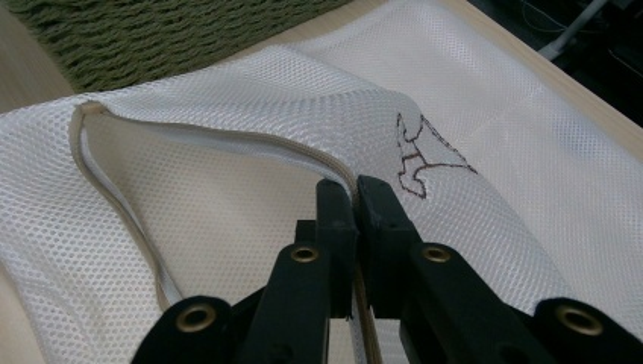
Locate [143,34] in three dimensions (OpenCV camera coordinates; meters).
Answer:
(-0.129, -0.107, 0.237)

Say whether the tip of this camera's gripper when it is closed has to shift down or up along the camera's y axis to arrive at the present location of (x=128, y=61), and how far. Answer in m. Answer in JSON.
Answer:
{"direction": "up", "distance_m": 0.097}

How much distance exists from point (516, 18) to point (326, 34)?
4.704 feet

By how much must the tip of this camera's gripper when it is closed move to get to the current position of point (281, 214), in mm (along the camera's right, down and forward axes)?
(-38, 18, 131)

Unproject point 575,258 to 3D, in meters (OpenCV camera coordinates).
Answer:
(0.204, 0.062, 0.262)

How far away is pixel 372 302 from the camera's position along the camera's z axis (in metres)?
0.079

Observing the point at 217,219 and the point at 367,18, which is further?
the point at 367,18

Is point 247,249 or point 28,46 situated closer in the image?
point 247,249

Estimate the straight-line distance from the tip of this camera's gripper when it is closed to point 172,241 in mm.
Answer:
162

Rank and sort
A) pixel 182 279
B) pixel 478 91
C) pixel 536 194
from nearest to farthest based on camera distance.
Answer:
pixel 182 279
pixel 536 194
pixel 478 91

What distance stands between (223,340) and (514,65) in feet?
1.300

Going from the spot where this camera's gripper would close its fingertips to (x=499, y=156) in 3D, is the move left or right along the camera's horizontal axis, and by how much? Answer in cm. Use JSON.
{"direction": "right", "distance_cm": 15.4}

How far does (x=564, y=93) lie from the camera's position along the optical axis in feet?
1.173

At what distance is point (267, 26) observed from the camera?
12.43 inches

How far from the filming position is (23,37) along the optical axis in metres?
0.291

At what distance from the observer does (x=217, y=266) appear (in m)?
0.223

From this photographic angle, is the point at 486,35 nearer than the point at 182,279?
No

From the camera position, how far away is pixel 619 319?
0.801 ft

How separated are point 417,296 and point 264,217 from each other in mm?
186

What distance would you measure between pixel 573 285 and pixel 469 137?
144 millimetres

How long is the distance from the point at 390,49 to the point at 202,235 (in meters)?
0.261

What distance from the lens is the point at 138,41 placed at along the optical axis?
239 millimetres

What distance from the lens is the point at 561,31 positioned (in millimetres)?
1379

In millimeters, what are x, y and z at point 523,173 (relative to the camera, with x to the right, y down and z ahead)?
(182, -7, 293)

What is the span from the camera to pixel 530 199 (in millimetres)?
282

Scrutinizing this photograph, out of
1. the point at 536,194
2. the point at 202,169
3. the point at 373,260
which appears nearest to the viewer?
the point at 373,260

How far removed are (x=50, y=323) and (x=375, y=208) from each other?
0.649ft
